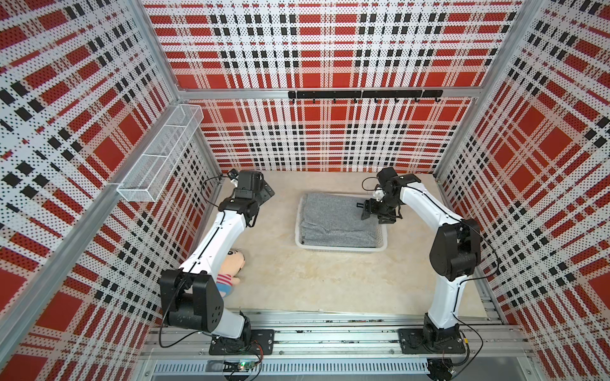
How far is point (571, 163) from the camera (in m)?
0.618
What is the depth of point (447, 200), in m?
1.185
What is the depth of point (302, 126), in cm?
106.7
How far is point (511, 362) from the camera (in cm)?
73.2
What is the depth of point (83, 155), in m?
0.560
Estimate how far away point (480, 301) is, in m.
0.842
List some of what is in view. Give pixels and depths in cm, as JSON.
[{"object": "white wire mesh shelf", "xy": [146, 180], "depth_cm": 70.1}, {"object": "black hook rail", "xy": [313, 95], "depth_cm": 89.8}, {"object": "green circuit board", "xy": [242, 365], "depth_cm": 70.2}]
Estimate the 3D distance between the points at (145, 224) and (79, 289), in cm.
24.5
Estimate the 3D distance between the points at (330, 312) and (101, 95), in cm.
93.6
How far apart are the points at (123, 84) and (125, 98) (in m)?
0.039
